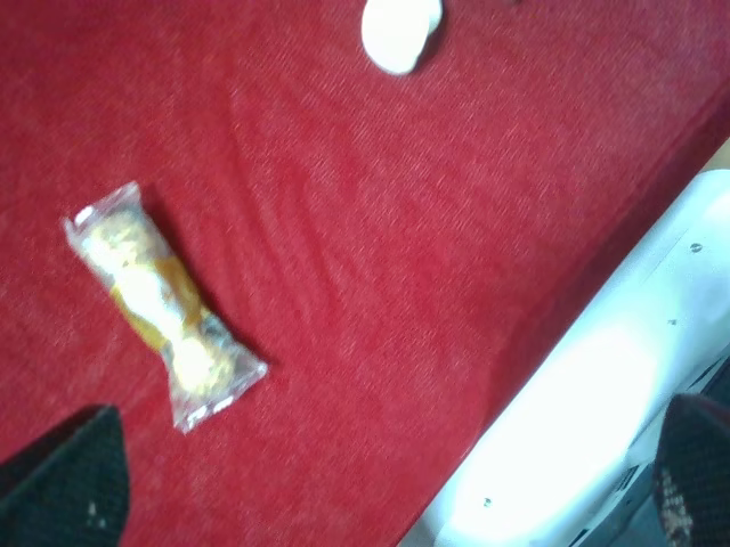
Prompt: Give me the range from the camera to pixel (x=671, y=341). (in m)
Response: 0.438 m.

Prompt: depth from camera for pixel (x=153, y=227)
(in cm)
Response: 39.1 cm.

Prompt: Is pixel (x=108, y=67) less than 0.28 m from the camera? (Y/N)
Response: N.

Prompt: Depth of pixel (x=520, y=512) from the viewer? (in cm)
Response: 42.6 cm.

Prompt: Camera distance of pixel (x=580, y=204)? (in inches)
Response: 16.9 in.

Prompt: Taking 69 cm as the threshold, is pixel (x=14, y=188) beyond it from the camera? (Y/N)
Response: N.

